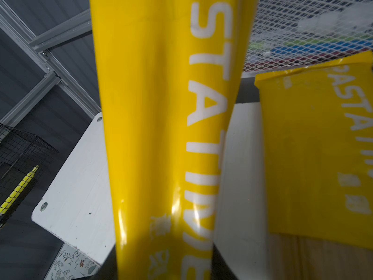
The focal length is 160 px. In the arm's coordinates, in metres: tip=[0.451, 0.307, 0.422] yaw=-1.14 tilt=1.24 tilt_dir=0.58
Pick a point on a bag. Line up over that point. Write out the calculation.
Bag: at (162, 121)
Going straight down, the gripper lands at: (162, 226)
Offset right in the picture: about 0.025 m
Offset up in the picture: about 0.016 m
Picture right, in the arm's axes = (cos(yaw), sin(yaw)) = (cos(-1.14), sin(-1.14)) = (0.418, -0.909)
Picture up, in the arm's axes = (-sin(yaw), cos(yaw)) = (0.909, 0.418)
Move = offset right * picture right + offset up * picture up = 0.025 * (0.418, -0.909) + 0.016 * (0.909, 0.418) = (0.025, -0.016) m
New position = tip + move = (0.451, 0.307) + (0.025, -0.016) = (0.476, 0.291) m
Length of the move = sqrt(0.025^2 + (-0.016)^2) = 0.030 m
Lined up before the move (within 0.02 m)? 0.030 >= 0.02, so no
